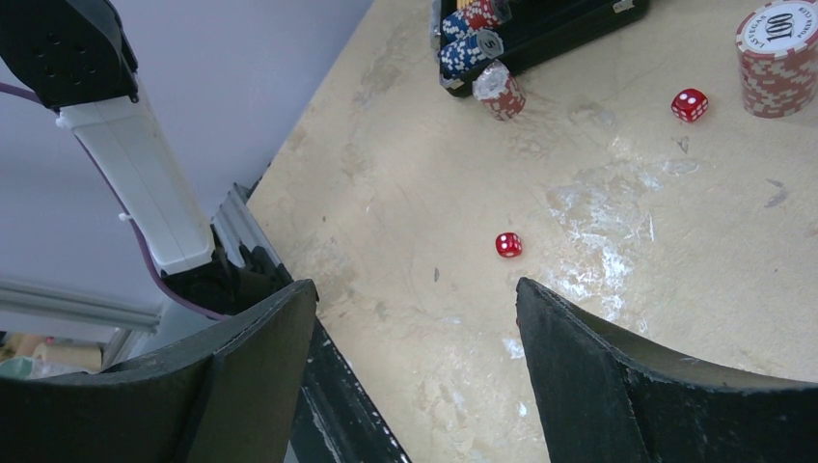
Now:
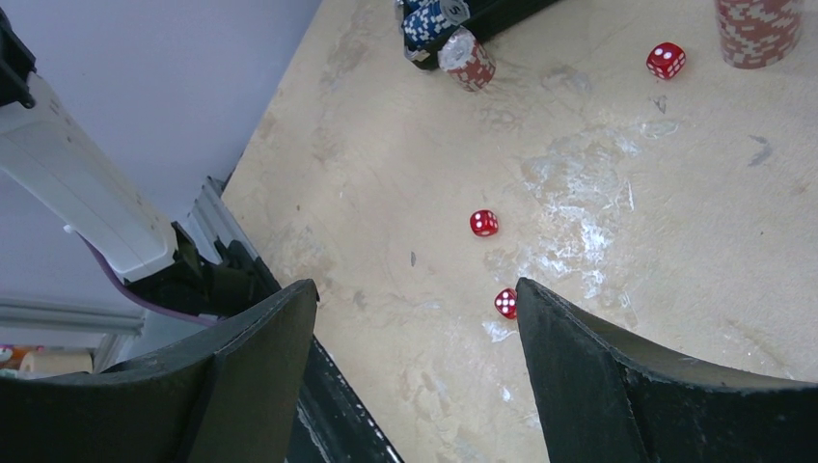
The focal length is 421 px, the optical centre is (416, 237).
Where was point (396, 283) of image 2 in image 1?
[419, 296]
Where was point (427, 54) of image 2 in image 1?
[461, 83]
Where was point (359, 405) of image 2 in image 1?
[375, 413]
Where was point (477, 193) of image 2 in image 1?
[503, 216]
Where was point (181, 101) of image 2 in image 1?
[218, 110]
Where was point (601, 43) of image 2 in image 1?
[628, 85]
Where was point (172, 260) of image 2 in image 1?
[210, 259]
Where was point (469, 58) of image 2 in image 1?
[502, 89]
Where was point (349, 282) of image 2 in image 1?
[371, 293]
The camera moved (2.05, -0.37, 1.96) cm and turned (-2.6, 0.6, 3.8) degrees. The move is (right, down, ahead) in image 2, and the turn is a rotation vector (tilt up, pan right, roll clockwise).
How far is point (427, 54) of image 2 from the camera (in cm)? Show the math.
Match in image 1: (461, 83)
Lens distortion: small
Corrected for the turn = (461, 83) rotated by (2.6, -0.6, -3.8) degrees = (446, 59)
Shift in x = 446 - 427 = 19 px
Pixels from centre = 446 - 416 = 30 px
Depth = (focal length * move right - pixels from centre * move ahead) / shift = (421 * 2.05 - 30 * 1.96) / 19 = (863.05 - 58.8) / 19 = 804.25 / 19 = 42.3 cm
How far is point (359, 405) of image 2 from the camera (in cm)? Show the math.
Match in image 1: (375, 413)
Lens distortion: small
Corrected for the turn = (375, 413) rotated by (2.6, -0.6, -3.8) degrees = (382, 394)
Shift in x = 382 - 359 = 23 px
Pixels from centre = 382 - 416 = -34 px
Depth = (focal length * move right - pixels from centre * move ahead) / shift = (421 * 2.05 - (-34) * 1.96) / 23 = (863.05 - (-66.64)) / 23 = 929.69 / 23 = 40.4 cm
